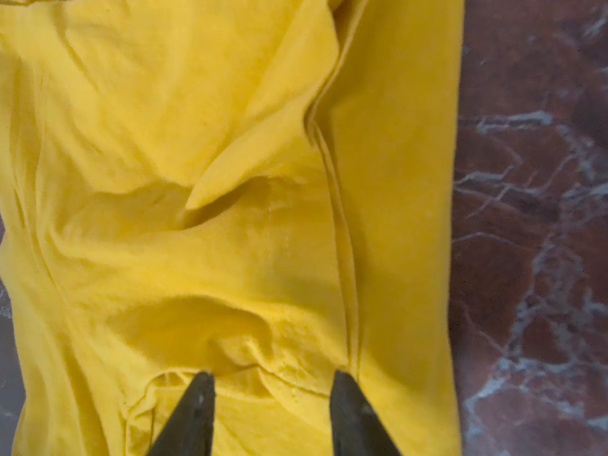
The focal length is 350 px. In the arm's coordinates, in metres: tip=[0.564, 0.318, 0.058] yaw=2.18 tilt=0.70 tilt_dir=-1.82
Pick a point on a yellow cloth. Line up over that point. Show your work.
Yellow cloth: pixel (224, 60)
Spot straight below the gripper: (307, 346)
Offset right in the picture: about -0.034 m
Offset up in the picture: about 0.101 m
Picture right, in the arm's axes = (cos(yaw), sin(yaw)) = (cos(2.18), sin(2.18)) = (-0.572, 0.820)
Picture up, in the arm's axes = (-sin(yaw), cos(yaw)) = (-0.820, -0.572)
Move = offset right * picture right + offset up * picture up = -0.034 * (-0.572, 0.820) + 0.101 * (-0.820, -0.572) = (-0.063, -0.086) m
Goal = tip + move = (0.564, 0.318) + (-0.063, -0.086) = (0.501, 0.232) m
Length of the move = sqrt((-0.063)^2 + (-0.086)^2) = 0.107 m
Lined up before moving (within 0.02 m)? 0.107 >= 0.02, so no
